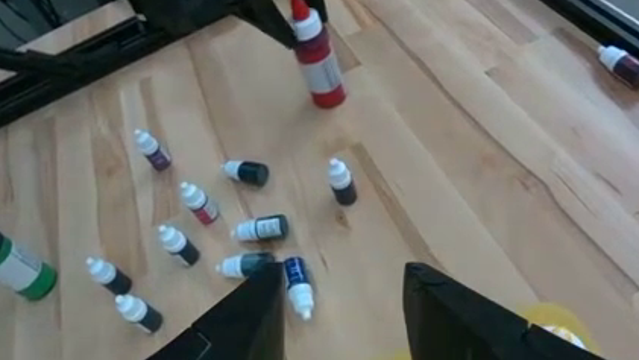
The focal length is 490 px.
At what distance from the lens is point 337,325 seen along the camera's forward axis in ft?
1.15

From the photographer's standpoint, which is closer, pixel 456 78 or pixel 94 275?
pixel 94 275

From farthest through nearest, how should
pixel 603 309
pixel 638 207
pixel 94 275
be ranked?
pixel 94 275 → pixel 638 207 → pixel 603 309

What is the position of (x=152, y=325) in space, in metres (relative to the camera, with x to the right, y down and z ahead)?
(-0.132, 0.115, 0.382)

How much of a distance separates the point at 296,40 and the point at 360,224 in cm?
16.7

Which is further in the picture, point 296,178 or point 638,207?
point 296,178

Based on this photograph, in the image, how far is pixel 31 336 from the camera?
417 mm

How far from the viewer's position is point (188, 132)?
526 mm

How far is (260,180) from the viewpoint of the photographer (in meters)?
0.45

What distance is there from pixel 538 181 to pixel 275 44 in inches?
13.15

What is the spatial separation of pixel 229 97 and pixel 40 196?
23.3cm

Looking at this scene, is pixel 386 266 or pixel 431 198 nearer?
pixel 386 266

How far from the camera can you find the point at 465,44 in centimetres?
49.3

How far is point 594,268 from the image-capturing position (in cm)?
32.9

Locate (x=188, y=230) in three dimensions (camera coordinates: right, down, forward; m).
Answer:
(-0.118, 0.045, 0.444)

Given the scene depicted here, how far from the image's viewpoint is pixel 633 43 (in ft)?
1.37

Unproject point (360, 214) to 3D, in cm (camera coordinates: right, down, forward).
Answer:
(3.3, 2.9, 40.5)

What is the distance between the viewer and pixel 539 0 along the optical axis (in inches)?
19.83

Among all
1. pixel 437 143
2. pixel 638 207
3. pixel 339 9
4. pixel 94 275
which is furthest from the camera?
pixel 339 9

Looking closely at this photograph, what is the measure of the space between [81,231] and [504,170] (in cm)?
39.5

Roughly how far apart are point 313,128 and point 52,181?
0.30m

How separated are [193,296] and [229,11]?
22.5cm

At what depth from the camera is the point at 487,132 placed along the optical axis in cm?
42.1
